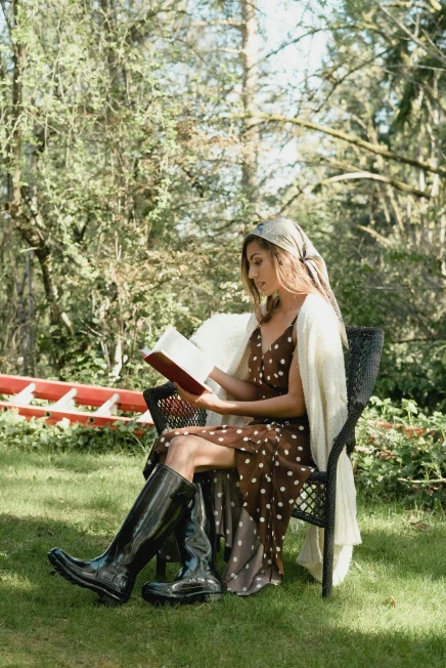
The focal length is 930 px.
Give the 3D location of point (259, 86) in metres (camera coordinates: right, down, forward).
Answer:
(0.46, -3.12, 11.71)

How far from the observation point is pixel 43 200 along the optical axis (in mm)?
8300

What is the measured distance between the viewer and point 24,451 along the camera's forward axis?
241 inches

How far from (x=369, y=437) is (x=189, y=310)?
133 inches

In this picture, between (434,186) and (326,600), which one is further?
(434,186)

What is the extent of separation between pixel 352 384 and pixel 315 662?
133cm

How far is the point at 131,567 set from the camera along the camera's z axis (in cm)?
325

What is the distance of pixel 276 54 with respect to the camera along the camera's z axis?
1190cm

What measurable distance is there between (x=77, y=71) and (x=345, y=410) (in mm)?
4944

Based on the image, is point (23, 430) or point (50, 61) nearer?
point (23, 430)

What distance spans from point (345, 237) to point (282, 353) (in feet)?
32.5

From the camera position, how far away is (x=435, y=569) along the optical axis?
3878 mm

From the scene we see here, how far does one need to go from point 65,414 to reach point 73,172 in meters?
2.34

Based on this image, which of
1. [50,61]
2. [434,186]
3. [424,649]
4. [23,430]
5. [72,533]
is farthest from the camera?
[434,186]

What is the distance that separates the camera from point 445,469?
507 cm

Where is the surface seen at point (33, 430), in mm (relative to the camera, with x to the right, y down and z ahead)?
(-1299, 661, 6389)

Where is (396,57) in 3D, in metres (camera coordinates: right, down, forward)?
(2.01, -3.20, 10.73)

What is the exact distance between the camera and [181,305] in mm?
8144

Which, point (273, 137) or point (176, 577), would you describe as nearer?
point (176, 577)

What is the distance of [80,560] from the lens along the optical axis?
324 centimetres

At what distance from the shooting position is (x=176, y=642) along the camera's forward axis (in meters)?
2.97

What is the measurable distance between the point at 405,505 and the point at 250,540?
5.54 feet

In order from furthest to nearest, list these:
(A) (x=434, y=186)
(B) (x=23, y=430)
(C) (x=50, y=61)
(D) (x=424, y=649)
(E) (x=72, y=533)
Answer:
(A) (x=434, y=186), (C) (x=50, y=61), (B) (x=23, y=430), (E) (x=72, y=533), (D) (x=424, y=649)
